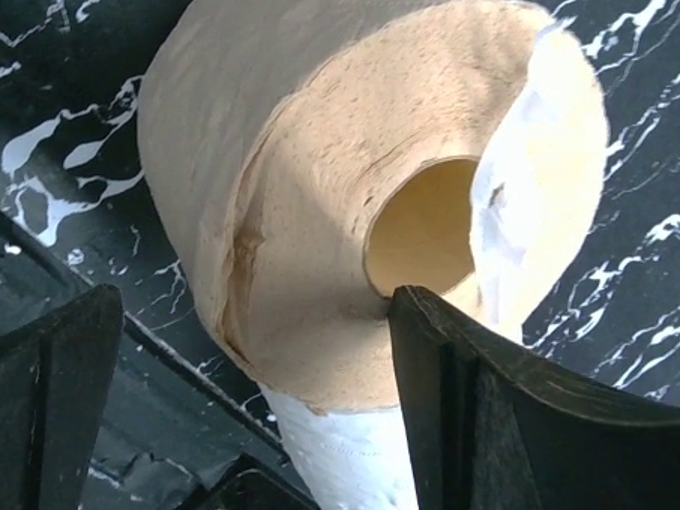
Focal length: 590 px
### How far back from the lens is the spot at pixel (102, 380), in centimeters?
13.1 centimeters

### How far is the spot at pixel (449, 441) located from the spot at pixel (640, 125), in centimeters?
28.2 centimeters

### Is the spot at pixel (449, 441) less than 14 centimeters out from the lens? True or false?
true

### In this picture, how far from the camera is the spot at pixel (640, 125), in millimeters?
326 millimeters

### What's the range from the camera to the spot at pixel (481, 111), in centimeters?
13.0 centimeters

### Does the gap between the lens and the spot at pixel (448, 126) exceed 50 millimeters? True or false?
true

